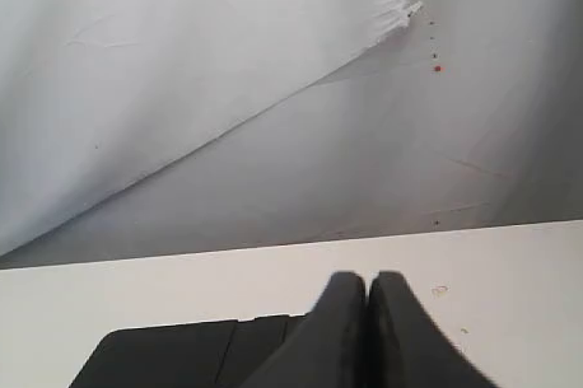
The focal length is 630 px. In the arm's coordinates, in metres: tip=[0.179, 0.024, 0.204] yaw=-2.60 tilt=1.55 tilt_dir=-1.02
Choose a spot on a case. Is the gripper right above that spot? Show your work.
Case: pixel (169, 372)
Going straight down, the gripper lands: below the picture
Error right in the picture ~ -0.145 m
Error up in the picture ~ 0.247 m
Picture right, in the arm's axes = (cos(yaw), sin(yaw)) = (cos(-2.60), sin(-2.60)) = (-0.857, -0.516)
Picture up, in the arm's axes = (-sin(yaw), cos(yaw)) = (0.516, -0.857)
Move = error right * picture right + error up * picture up = -0.145 * (-0.857, -0.516) + 0.247 * (0.516, -0.857) = (0.252, -0.137) m
Goal = tip + move = (0.179, 0.024) + (0.252, -0.137) = (0.431, -0.113) m
Distance to move = sqrt(0.252**2 + (-0.137)**2) = 0.287 m
Lined up (within 0.02 m)? 0.287 >= 0.02, so no
